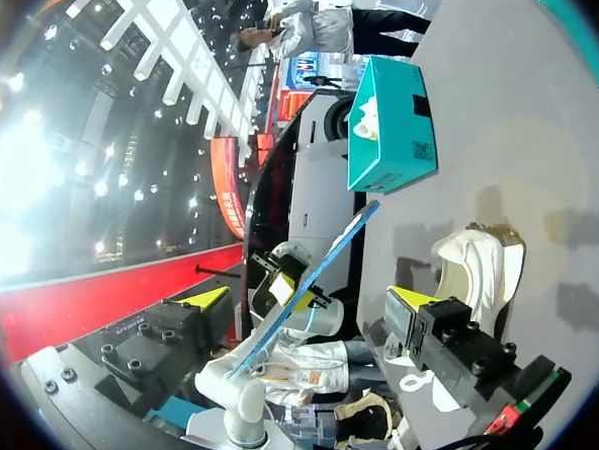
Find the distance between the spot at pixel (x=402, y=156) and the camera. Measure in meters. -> 0.381 meters
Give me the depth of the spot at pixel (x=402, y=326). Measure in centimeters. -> 9.0 centimeters
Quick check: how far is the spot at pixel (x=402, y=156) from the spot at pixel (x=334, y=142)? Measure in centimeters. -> 48.4 centimeters
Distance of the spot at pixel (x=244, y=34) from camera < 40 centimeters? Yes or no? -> no
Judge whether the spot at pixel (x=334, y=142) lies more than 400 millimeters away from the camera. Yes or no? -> yes
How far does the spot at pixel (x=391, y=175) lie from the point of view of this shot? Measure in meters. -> 0.484 meters
